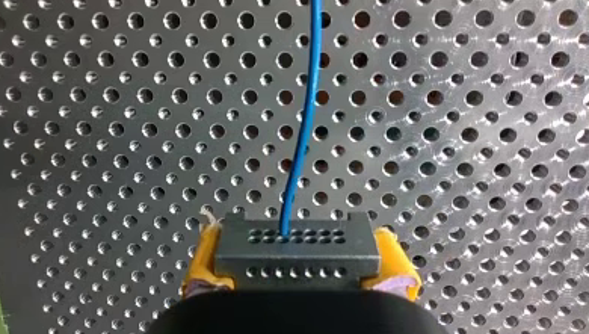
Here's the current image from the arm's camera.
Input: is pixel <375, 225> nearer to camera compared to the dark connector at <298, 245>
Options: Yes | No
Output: No
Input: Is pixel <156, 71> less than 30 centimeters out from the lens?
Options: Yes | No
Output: Yes
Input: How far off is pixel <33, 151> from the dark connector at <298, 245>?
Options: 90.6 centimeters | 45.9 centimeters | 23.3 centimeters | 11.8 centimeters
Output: 23.3 centimeters
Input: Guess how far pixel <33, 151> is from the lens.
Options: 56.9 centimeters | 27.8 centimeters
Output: 27.8 centimeters
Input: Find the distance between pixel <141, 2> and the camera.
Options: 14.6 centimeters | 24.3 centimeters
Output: 24.3 centimeters
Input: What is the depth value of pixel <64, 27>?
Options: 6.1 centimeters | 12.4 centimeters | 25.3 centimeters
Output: 25.3 centimeters
